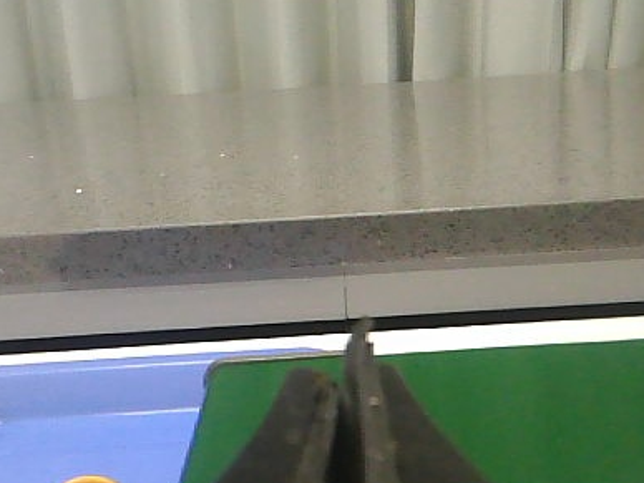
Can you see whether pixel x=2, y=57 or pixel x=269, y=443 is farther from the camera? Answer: pixel x=2, y=57
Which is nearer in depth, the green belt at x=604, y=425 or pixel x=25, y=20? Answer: green belt at x=604, y=425
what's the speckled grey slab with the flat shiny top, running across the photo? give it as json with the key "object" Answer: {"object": "stone ledge or countertop"}
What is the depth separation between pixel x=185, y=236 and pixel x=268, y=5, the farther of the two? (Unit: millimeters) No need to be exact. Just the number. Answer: 536
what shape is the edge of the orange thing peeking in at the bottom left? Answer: curved, like part of a circle
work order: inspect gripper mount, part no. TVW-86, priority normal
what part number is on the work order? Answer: TVW-86
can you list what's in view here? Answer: there's a speckled stone ledge with pale vertical folds behind it, a green surface, a blue area, a bit of something orange and a dark blurry gripper.
